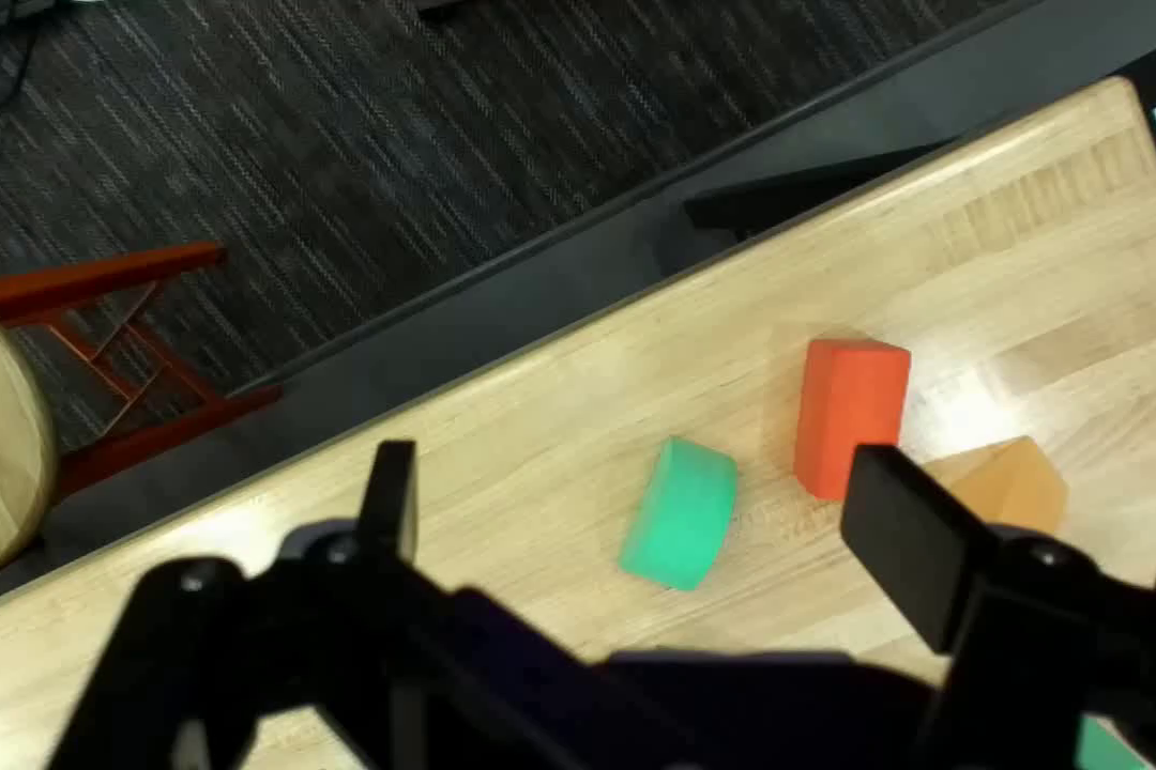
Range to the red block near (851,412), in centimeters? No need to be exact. 38 cm
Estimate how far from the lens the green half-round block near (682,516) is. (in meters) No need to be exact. 0.40 m
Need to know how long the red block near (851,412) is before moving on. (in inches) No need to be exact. 3 in
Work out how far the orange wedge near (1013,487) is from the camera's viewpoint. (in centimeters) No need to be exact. 40 cm
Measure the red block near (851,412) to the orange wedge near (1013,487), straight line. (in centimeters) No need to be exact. 10 cm
